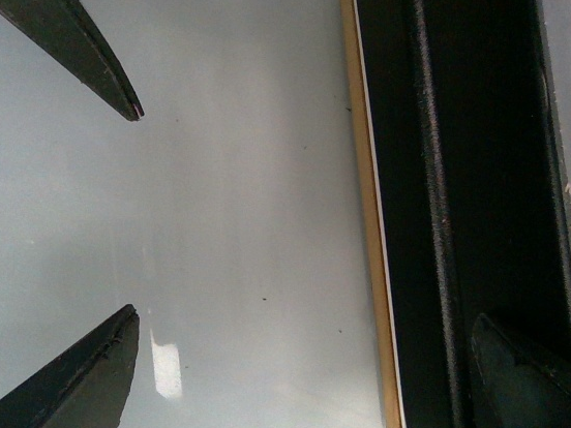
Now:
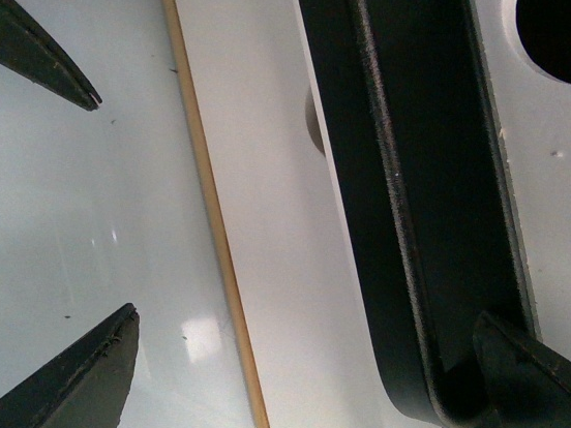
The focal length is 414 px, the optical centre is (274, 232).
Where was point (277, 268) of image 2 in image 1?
hidden
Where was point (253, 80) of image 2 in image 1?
hidden
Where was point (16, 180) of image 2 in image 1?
[241, 187]
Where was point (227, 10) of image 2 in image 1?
hidden
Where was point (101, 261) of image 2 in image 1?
[289, 258]
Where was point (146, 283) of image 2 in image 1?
[317, 281]
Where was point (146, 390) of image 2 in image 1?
[309, 369]
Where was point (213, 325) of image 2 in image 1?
[359, 324]
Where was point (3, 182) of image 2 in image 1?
[233, 188]
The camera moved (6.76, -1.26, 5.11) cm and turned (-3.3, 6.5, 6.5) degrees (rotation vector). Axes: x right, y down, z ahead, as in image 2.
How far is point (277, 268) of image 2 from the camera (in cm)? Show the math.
Same point in image 1: hidden, so can't triangulate
Estimated depth ≈ 19.8 cm
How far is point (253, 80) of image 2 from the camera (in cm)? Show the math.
Same point in image 1: hidden, so can't triangulate
Estimated depth ≈ 18.2 cm
